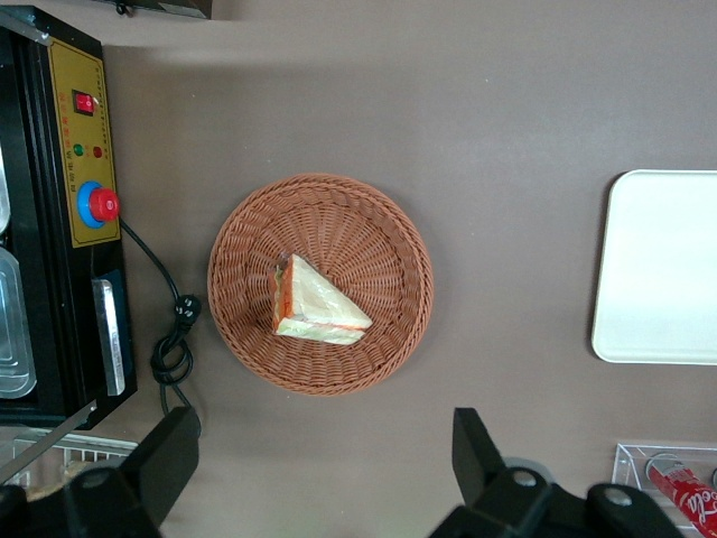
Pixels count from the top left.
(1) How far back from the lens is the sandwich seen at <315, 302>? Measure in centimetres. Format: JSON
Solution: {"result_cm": 52.2}
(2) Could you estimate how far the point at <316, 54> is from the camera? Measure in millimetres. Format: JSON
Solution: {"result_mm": 553}
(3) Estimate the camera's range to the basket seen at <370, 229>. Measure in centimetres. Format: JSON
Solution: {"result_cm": 57.7}
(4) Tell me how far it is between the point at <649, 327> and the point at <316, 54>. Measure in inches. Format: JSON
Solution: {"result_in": 22.9}
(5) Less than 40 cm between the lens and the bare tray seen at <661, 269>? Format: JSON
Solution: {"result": false}
